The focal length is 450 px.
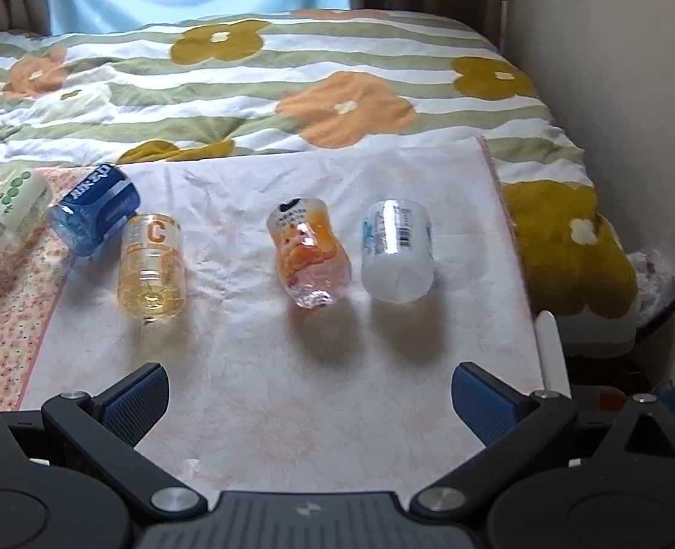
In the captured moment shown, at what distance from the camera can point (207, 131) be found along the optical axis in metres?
0.857

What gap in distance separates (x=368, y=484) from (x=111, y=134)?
885 millimetres

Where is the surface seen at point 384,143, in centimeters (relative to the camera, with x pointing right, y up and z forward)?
(8.9, 24.3, 82.3)

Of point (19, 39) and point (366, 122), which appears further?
point (19, 39)

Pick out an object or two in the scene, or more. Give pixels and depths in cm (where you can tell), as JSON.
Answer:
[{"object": "green-dotted clear cup", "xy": [15, 208]}, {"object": "white frosted cup", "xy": [398, 251], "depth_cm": 35.6}, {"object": "blue cup", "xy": [95, 209], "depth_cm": 39.6}, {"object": "white cloth", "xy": [301, 361], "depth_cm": 36.0}, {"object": "orange cup", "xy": [310, 251], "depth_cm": 35.5}]

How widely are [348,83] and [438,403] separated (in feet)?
2.622

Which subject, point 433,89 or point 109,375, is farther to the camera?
point 433,89

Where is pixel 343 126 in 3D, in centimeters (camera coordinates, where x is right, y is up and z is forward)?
(1.4, 28.7, 85.5)

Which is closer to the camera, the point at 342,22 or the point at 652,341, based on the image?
the point at 652,341

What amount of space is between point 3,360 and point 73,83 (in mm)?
967

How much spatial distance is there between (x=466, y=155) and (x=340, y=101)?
47.0 centimetres

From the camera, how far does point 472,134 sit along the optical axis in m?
0.804

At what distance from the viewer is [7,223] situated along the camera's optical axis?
0.386 metres

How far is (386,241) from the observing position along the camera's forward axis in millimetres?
363

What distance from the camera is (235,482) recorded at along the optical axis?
0.978 ft

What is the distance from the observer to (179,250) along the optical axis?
379 millimetres

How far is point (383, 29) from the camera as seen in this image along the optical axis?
1104 millimetres

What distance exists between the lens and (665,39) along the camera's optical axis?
1.999 feet
